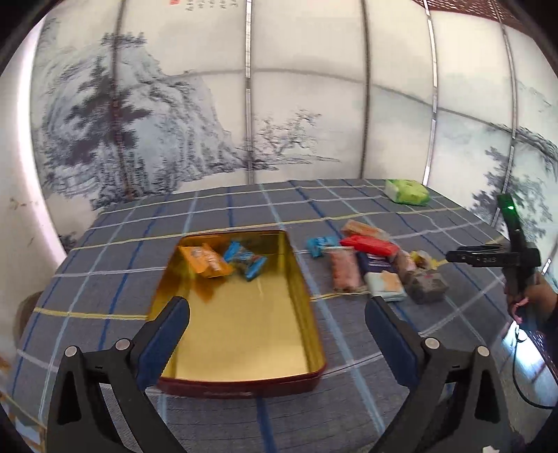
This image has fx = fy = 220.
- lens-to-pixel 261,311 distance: 26.8cm
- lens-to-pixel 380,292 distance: 27.0cm
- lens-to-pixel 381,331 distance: 8.5cm
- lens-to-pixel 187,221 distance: 48.2cm
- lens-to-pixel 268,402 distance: 16.5cm
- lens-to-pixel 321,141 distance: 80.2cm
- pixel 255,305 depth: 27.6cm
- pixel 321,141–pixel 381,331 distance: 84.7cm
